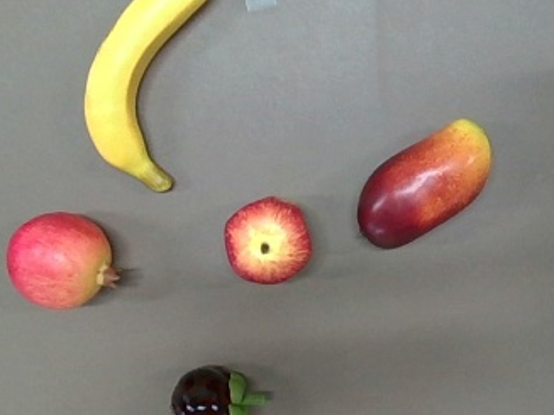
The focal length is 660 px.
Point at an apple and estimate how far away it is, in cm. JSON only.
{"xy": [266, 234], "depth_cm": 49.5}
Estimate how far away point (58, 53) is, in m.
0.532
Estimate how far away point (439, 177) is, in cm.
49.1
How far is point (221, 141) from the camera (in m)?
0.543
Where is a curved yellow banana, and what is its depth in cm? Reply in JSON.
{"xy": [165, 5], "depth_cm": 49.5}
